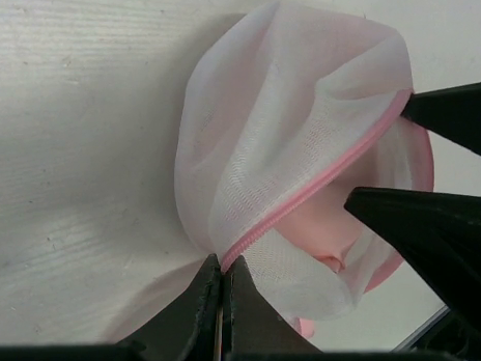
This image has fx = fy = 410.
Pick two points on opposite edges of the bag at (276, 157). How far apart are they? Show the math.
True size ≈ 14.2 cm
Opposite edges: (179, 142), (431, 183)
Size in pixels = sqrt((431 - 179)^2 + (183 - 142)^2) = 255 px
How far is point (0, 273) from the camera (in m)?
0.174
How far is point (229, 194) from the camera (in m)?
0.137
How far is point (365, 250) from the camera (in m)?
0.224
